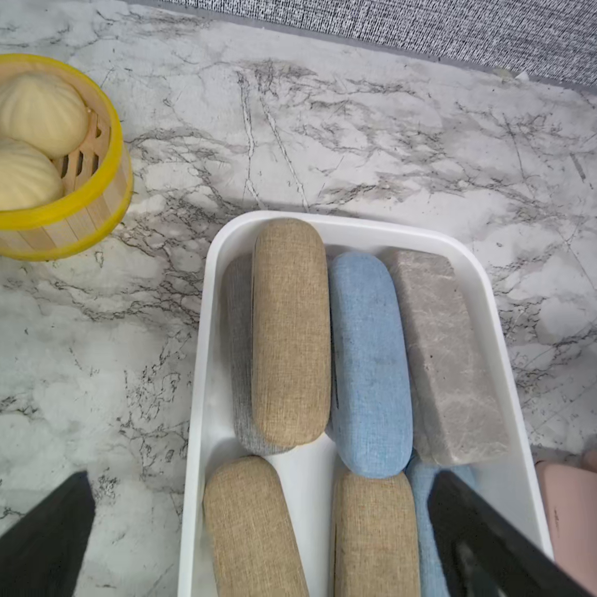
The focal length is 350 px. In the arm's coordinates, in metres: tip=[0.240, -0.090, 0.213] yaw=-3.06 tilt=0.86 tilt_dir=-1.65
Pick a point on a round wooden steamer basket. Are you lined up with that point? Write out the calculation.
Round wooden steamer basket: at (48, 231)
Where the gripper would land if lowered straight down: (207, 455)
Gap right in the image ≈ -0.138 m
Gap up in the image ≈ 0.159 m
Image right, in the arm's axes = (cos(yaw), sin(yaw)) = (cos(-3.06), sin(-3.06)) = (-0.997, -0.082)
Image up, in the arm's axes = (-sin(yaw), cos(yaw)) = (0.082, -0.997)
Move = gap right · image right + gap up · image up = -0.138 · (-0.997, -0.082) + 0.159 · (0.082, -0.997) = (0.151, -0.147) m
Goal = tip + move = (0.240, -0.090) + (0.151, -0.147) = (0.391, -0.237) m
Length of the move = √(0.151² + (-0.147)²) = 0.211 m
Lined up (within 0.02 m)? 0.211 ≥ 0.02, so no
